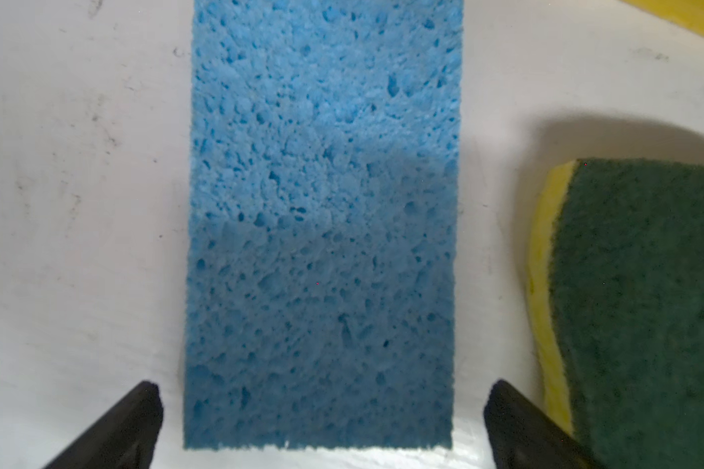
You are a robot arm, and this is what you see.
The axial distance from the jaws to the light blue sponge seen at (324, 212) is 1.9 cm.
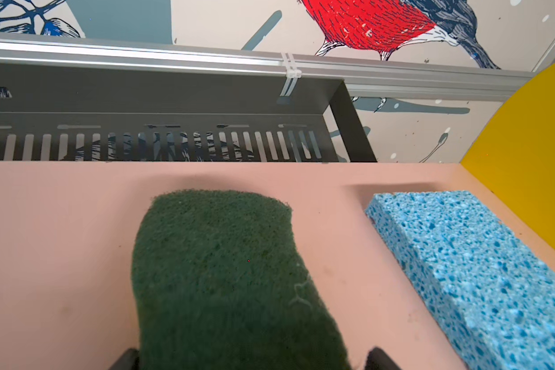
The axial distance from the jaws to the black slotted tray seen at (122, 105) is 24.5 cm.
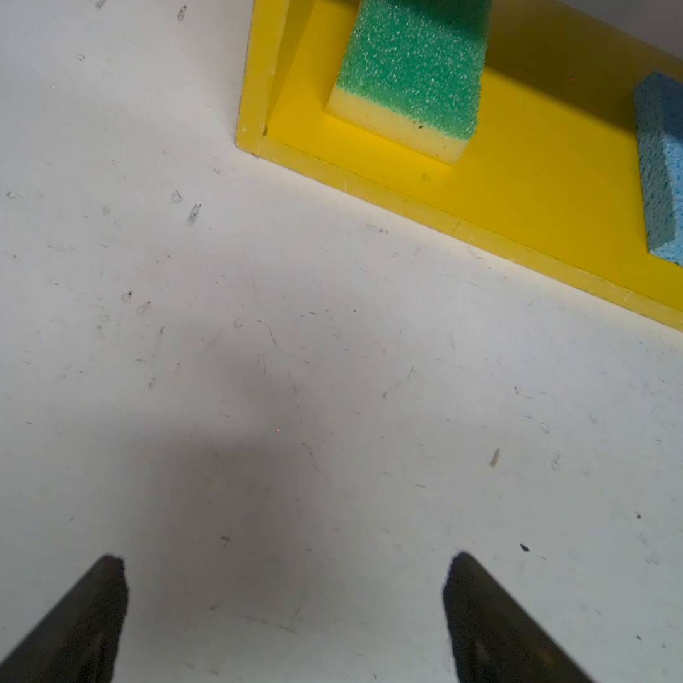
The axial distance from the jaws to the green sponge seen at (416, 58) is 17.0 cm.
